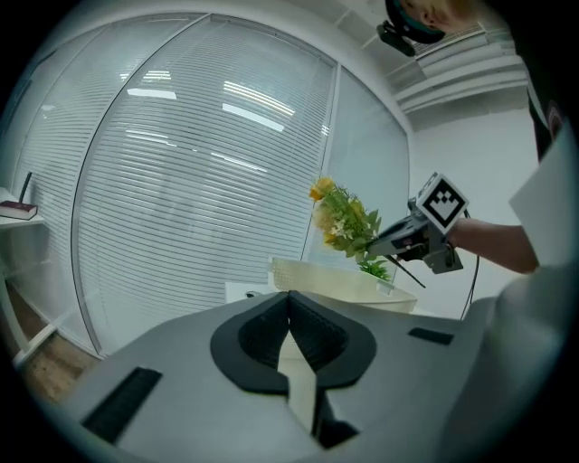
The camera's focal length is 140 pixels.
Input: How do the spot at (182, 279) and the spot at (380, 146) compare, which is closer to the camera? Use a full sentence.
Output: Comparing the spot at (182, 279) and the spot at (380, 146), the smaller distance from the camera belongs to the spot at (182, 279).
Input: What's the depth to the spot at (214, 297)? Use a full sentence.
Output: In this image, the depth of the spot at (214, 297) is roughly 18.3 inches.
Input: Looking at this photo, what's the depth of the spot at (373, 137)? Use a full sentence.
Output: From the lens, the spot at (373, 137) is about 31.4 inches away.
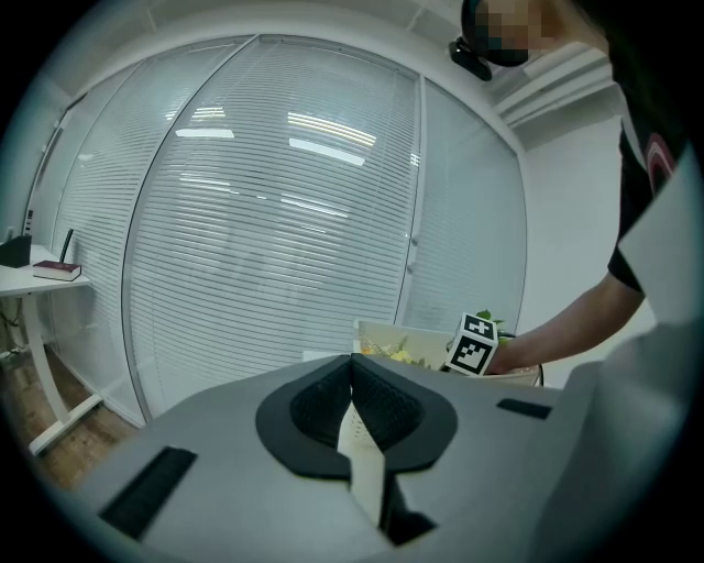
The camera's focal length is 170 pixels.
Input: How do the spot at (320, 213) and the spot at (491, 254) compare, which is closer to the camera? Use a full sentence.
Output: Comparing the spot at (320, 213) and the spot at (491, 254), the smaller distance from the camera belongs to the spot at (320, 213).
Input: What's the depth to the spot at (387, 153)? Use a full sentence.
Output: In this image, the depth of the spot at (387, 153) is roughly 22.3 inches.
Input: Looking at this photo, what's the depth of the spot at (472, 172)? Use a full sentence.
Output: From the lens, the spot at (472, 172) is about 27.4 inches away.
